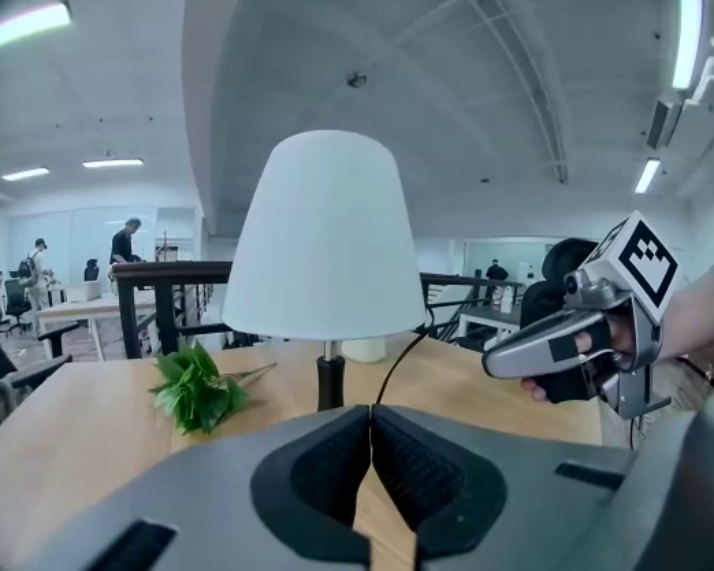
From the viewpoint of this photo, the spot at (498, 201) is 4.22 meters away.
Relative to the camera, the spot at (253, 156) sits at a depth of 3.86 meters.
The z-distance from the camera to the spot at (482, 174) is 4.27 meters.
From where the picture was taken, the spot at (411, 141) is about 3.56 meters away.
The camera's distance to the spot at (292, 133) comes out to 3.33 meters.
